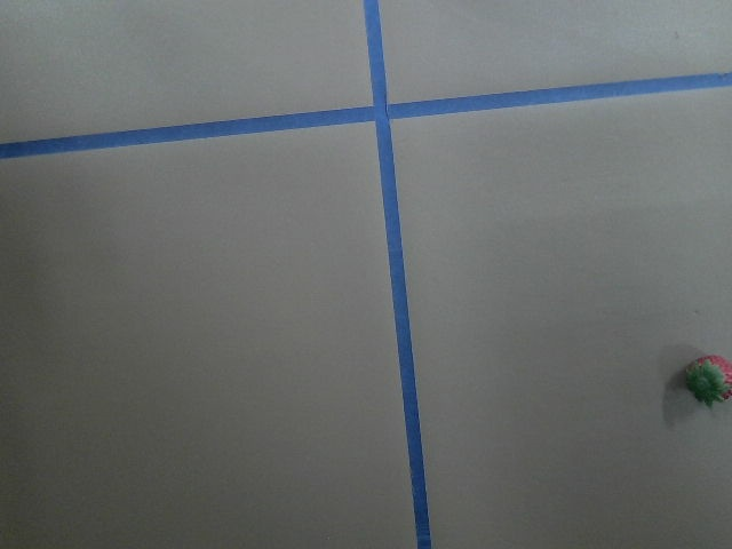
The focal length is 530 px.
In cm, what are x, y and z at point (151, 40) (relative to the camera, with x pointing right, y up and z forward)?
(-14.4, 15.9, 35.7)

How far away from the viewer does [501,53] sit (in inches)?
14.18

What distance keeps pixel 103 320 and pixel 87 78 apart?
0.17 m

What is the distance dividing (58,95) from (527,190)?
1.065ft

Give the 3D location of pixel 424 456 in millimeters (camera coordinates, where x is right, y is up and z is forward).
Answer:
(41, -127, 376)

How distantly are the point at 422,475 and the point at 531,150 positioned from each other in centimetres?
23.9

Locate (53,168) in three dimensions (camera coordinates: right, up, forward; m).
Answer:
(-0.213, 0.074, 0.360)

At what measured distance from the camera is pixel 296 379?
1.218ft

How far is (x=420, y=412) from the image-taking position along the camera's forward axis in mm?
374

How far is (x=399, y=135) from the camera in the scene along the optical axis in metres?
0.36

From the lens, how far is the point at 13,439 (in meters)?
0.37

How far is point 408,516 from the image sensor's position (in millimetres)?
378

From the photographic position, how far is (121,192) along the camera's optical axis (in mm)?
362

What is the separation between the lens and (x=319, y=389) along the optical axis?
37.2 centimetres

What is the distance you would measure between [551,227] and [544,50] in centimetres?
11.9

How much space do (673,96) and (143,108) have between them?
361mm

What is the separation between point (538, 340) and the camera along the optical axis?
1.221 ft

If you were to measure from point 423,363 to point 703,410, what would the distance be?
0.666 feet

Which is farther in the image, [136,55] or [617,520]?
[617,520]
